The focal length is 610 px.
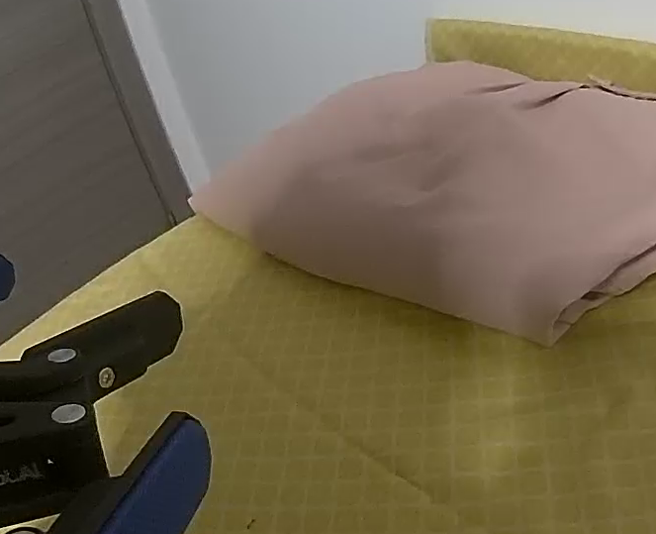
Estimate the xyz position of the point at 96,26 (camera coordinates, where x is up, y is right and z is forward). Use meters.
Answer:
(0.506, -0.524, 1.193)

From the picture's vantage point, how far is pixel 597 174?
0.253 meters

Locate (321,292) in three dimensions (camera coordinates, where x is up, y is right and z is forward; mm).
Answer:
(-13, -4, 322)

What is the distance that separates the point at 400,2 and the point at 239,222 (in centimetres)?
32.6

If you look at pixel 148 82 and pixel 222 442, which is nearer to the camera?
pixel 222 442

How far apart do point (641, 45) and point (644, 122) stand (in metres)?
0.123

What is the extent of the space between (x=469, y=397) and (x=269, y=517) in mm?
93

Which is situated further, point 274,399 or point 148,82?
point 148,82

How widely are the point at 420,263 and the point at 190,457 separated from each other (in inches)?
6.95

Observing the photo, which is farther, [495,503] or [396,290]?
[396,290]

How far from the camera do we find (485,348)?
25.6 cm

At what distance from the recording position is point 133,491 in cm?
8.6

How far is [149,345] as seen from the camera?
0.518 feet

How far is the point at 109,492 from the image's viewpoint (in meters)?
0.086

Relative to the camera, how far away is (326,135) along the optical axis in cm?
39.0

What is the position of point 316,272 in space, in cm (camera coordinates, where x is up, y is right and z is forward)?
(-0.3, -0.6, 32.5)

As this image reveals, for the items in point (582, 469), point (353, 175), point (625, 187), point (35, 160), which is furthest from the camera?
point (35, 160)

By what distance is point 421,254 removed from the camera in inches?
10.39

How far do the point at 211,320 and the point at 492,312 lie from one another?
0.519 feet

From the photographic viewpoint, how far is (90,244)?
1.329m

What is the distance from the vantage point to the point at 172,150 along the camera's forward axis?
1387mm

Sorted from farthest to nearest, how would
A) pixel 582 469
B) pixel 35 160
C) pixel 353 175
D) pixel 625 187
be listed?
pixel 35 160, pixel 353 175, pixel 625 187, pixel 582 469

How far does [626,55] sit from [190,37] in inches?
36.47
